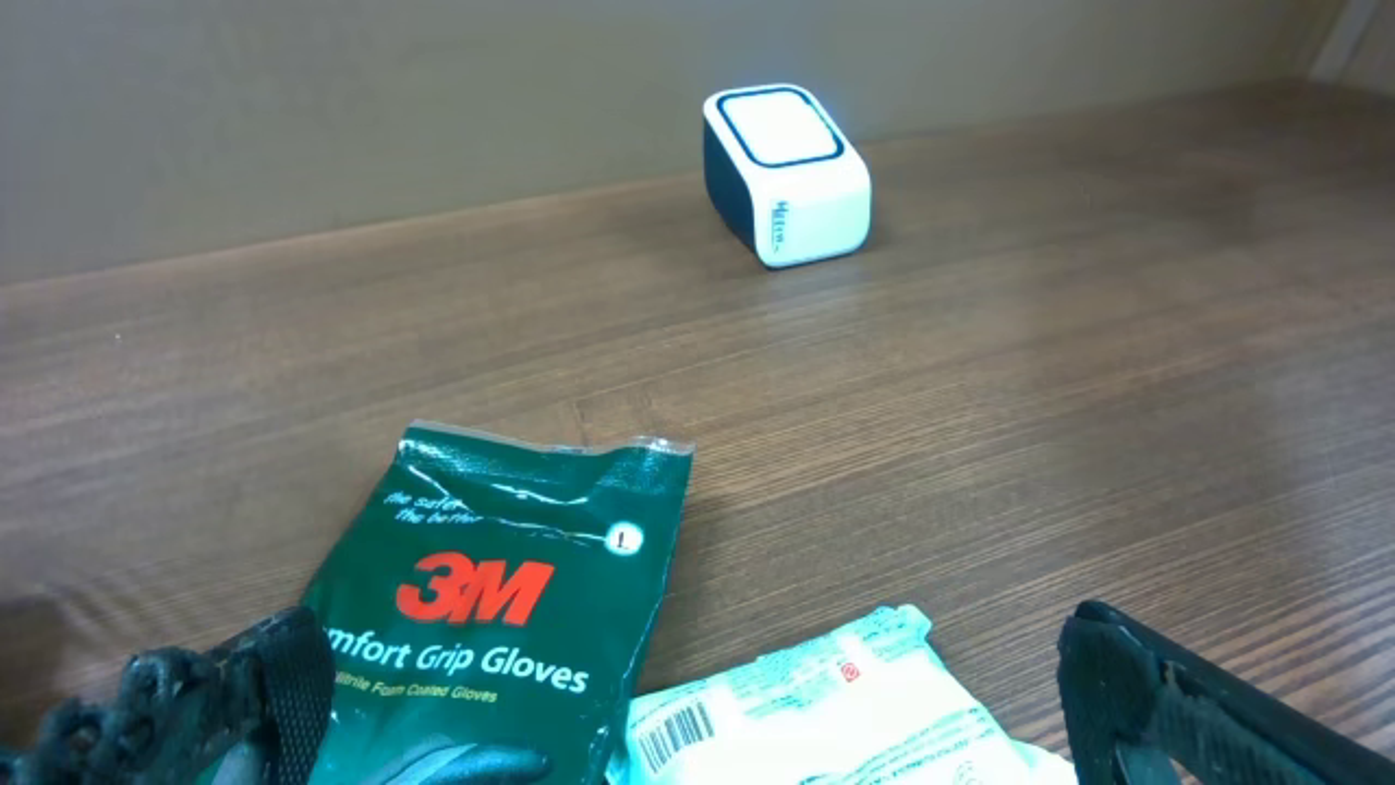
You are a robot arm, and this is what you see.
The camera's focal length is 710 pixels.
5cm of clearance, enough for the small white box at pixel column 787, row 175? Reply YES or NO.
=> NO
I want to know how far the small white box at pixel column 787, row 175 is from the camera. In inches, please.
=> About 18.1in.
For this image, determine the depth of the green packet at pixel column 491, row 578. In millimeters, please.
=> 265mm, roughly.
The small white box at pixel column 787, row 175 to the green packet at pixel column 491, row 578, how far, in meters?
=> Close to 0.319m.
